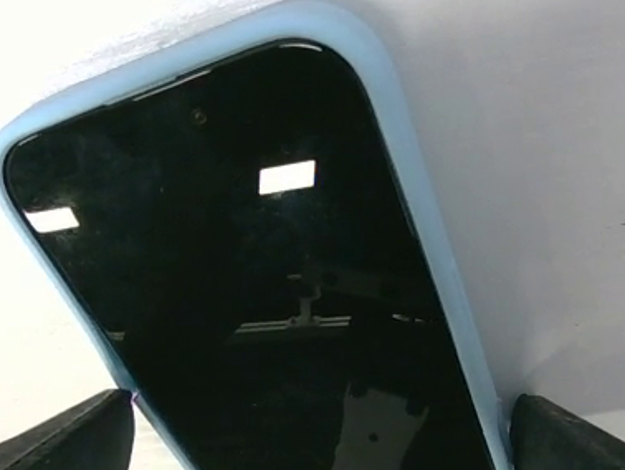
(1) How far is the light blue case @ column 301, row 19 from the end of the gripper fingers in cm? Reply in plain English.
Solution: Distance from the fingertips to the light blue case @ column 301, row 19: 8.3 cm.
(2) By how much, and which way, is the phone @ column 210, row 197 off to the side of the gripper in cm? Use a full sentence.
Solution: With respect to the gripper tips, the lateral displacement of the phone @ column 210, row 197 is 1.8 cm to the left.
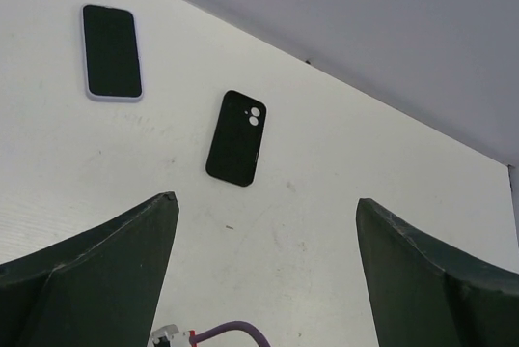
(3) How far is the black phone @ column 235, row 146 from the end of the gripper fingers in cm? Reply in plain English.
Solution: Distance from the fingertips to the black phone @ column 235, row 146: 44.9 cm.
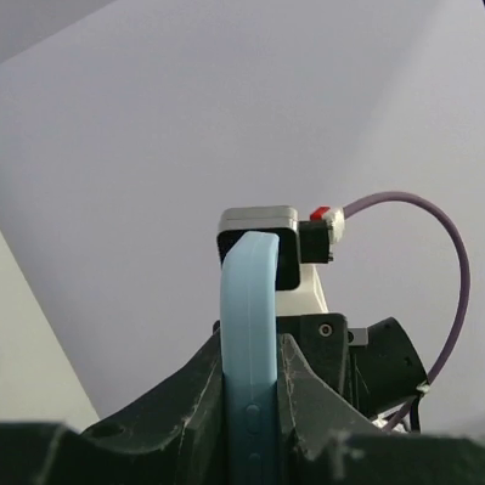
(4) How far is the light blue case @ column 248, row 330 from the end of the gripper fingers in cm? Reply in plain English.
Solution: Distance from the fingertips to the light blue case @ column 248, row 330: 4.8 cm.
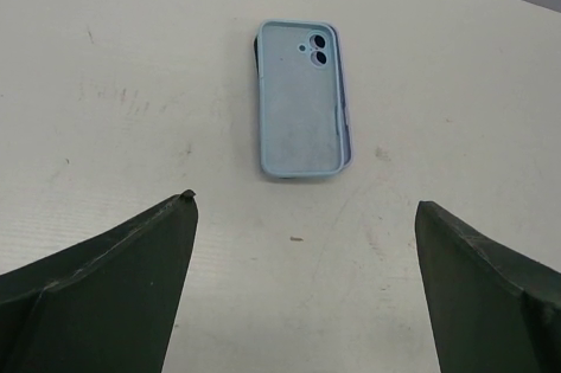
(5) How far is the light blue case @ column 301, row 84 from the end of the gripper fingers in cm? Reply in plain English.
Solution: Distance from the fingertips to the light blue case @ column 301, row 84: 31.2 cm.
